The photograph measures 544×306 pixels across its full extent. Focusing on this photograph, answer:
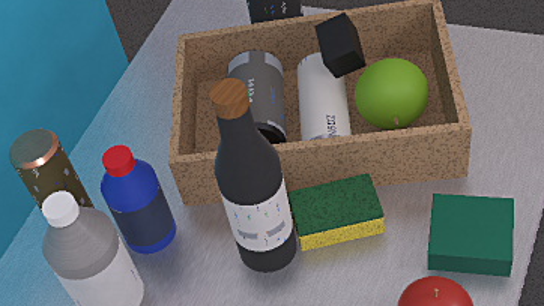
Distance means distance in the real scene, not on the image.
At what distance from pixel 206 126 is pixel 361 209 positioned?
0.236 m

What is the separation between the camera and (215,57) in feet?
3.121

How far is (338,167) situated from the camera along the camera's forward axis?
81.7 centimetres

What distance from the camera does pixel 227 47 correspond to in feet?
3.082

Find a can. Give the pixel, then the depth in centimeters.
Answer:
[320,101], 85.7 centimeters

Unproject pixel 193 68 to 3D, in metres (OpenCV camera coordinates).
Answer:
(-0.097, -0.104, 0.959)

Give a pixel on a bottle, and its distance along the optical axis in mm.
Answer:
(251, 183), 684 mm

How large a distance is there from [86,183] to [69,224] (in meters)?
0.241

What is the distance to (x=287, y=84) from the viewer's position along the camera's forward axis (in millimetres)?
956

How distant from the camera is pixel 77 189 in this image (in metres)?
0.811

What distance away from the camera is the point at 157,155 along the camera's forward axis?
916 mm

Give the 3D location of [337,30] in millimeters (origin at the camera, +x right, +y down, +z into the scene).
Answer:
(69, -131, 864)

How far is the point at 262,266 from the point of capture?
782 mm

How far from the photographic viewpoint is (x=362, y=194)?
79.8 centimetres
